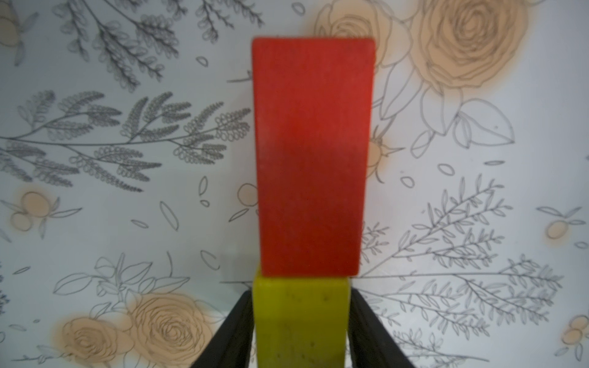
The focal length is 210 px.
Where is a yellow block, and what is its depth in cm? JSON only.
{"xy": [301, 308], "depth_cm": 6.5}
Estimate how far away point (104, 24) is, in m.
0.072
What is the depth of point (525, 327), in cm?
10.0
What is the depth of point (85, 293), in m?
0.097
